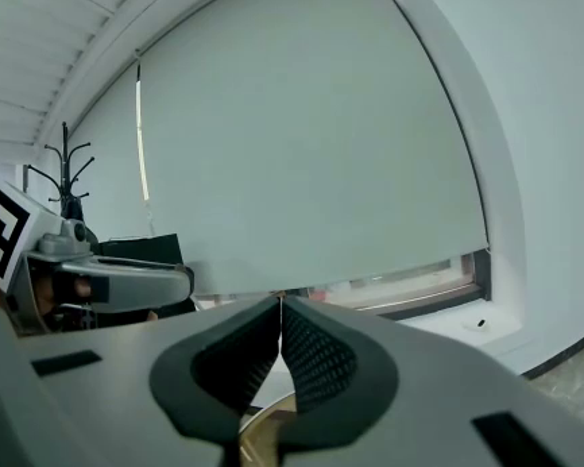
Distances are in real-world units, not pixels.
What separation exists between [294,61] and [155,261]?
1051 mm

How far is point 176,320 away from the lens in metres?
0.073

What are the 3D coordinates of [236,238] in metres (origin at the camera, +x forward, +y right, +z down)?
(0.962, -0.264, 0.026)

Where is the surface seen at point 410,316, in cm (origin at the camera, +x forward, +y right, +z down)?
(88.0, 55.4, 40.4)

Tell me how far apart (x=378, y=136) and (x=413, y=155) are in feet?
0.512

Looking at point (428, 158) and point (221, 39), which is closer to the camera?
point (428, 158)

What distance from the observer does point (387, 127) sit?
691 mm

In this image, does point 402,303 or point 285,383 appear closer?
point 285,383

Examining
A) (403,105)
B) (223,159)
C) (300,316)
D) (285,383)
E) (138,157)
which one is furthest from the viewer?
(138,157)

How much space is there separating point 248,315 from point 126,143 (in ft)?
5.679

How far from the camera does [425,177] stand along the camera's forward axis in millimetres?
687

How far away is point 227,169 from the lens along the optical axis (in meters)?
0.917

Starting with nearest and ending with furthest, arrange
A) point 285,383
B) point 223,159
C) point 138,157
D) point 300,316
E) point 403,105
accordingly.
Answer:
point 300,316 < point 403,105 < point 285,383 < point 223,159 < point 138,157

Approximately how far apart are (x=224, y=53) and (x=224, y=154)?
23.36 inches

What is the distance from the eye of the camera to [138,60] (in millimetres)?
1015

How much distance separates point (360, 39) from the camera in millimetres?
632

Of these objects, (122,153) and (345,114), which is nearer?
(345,114)

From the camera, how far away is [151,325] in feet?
0.213

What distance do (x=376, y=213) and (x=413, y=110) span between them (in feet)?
1.463

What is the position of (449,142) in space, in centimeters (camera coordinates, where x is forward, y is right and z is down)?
(63.4, 62.4, -33.3)

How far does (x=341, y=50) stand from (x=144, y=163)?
131.3cm

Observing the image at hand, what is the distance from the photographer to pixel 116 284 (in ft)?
0.380

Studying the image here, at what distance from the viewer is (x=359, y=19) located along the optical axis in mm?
607
